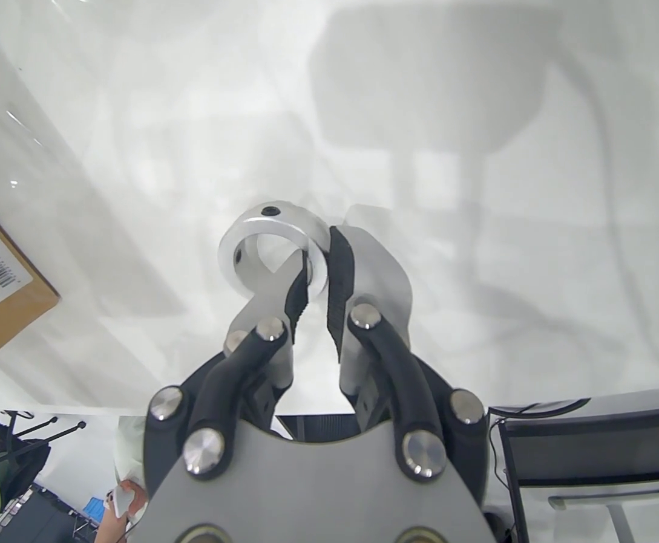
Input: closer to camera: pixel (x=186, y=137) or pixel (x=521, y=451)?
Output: pixel (x=186, y=137)
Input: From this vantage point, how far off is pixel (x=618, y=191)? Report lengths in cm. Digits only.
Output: 9.2
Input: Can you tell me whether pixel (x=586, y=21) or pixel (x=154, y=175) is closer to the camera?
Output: pixel (x=586, y=21)
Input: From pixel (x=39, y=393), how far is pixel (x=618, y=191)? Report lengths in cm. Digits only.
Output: 58.5
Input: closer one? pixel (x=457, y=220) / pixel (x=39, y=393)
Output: pixel (x=457, y=220)
